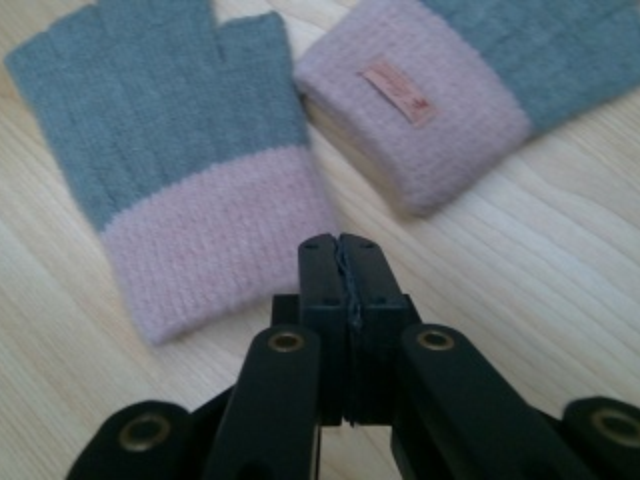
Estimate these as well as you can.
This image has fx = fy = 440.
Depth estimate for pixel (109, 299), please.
16.3 centimetres

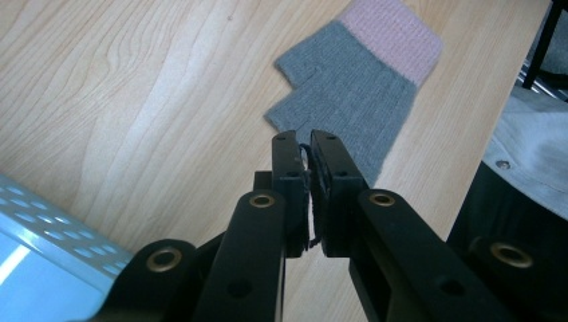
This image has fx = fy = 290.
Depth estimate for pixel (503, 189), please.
24.3 centimetres

